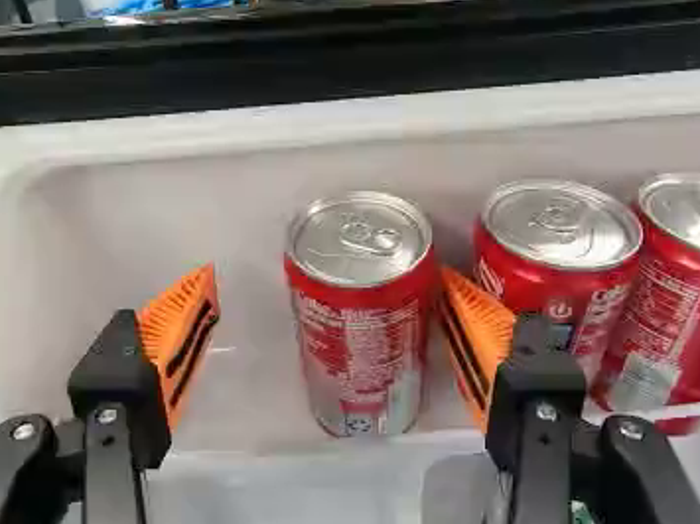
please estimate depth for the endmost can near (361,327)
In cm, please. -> 16.6
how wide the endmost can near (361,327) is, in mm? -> 53
